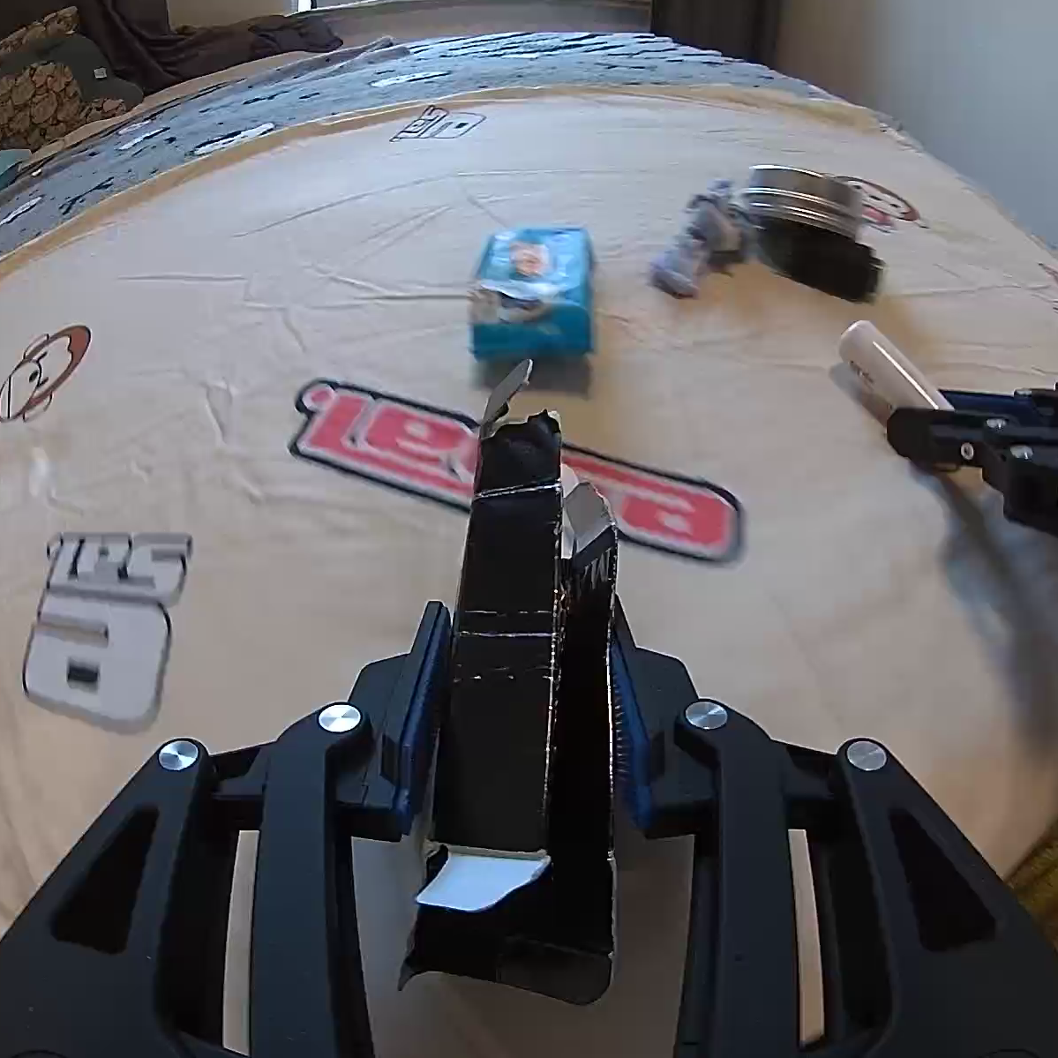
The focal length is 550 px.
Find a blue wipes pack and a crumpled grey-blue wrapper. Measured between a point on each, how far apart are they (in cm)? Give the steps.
Blue wipes pack: pixel (535, 294), depth ~ 17.3 cm
Crumpled grey-blue wrapper: pixel (700, 246), depth ~ 21.7 cm
Offset in the image plane ~ 8.6 cm
Depth offset = 21.7 - 17.3 = 4.4 cm
Distance = sqrt(offset in the image plane**2 + depth offset**2) = sqrt(8.6**2 + 4.4**2) = 9.7 cm
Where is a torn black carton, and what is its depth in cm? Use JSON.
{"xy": [523, 669], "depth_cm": 8.9}
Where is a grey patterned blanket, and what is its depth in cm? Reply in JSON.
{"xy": [434, 64], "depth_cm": 56.5}
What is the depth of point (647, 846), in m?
0.093
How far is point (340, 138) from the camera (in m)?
0.368
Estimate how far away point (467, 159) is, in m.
0.318
